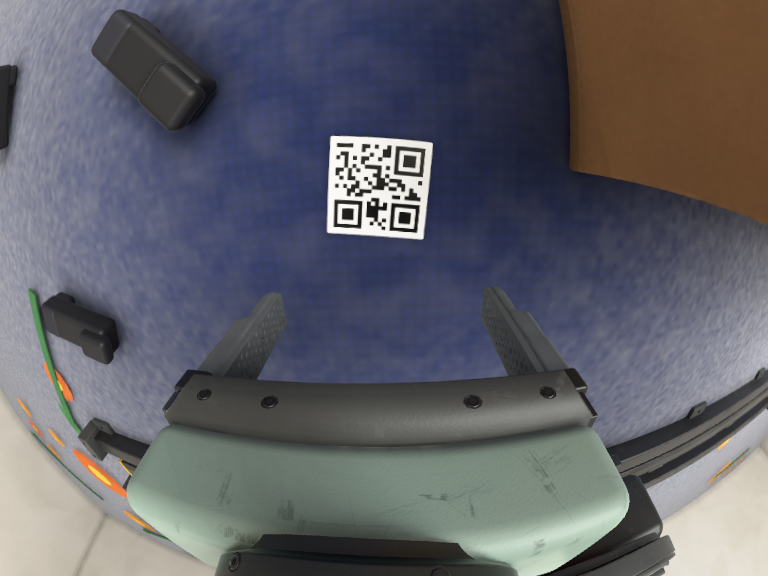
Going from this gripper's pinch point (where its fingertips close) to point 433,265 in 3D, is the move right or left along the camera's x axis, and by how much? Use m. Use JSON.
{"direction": "right", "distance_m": 0.041}

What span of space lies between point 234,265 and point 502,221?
231mm

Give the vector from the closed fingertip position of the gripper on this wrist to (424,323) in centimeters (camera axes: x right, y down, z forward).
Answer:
(3.7, 2.2, 10.1)

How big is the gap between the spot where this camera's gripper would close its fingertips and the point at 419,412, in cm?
10.0

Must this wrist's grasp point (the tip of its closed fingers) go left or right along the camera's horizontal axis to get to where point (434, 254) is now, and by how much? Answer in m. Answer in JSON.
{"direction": "right", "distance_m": 0.041}

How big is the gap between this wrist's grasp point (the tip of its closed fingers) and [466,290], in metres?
0.113

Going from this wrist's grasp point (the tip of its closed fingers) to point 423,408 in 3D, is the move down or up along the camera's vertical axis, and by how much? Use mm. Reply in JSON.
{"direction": "down", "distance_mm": 18}

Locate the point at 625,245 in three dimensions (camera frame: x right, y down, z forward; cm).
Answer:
(23.6, -4.1, 22.7)

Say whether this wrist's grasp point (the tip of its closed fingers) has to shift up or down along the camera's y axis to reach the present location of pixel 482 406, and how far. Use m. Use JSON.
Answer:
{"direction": "down", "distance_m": 0.018}

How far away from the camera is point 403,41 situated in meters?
0.169

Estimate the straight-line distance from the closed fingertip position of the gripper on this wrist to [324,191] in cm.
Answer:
10.9

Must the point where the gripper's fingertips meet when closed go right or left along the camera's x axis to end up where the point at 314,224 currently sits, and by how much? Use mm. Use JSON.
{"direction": "left", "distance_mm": 54}

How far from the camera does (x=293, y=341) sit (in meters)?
0.276

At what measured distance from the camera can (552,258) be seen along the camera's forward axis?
23.6 centimetres

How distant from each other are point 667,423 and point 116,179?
0.918 meters

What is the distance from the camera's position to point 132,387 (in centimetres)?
32.9

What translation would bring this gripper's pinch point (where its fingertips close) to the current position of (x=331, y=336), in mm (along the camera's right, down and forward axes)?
(-47, 35, 109)

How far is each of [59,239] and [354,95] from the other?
0.423m

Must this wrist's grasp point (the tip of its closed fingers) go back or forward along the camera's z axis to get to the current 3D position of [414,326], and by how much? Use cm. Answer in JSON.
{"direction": "forward", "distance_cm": 10.3}

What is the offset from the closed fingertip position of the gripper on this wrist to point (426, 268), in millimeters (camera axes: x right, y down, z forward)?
(36, -26, 80)
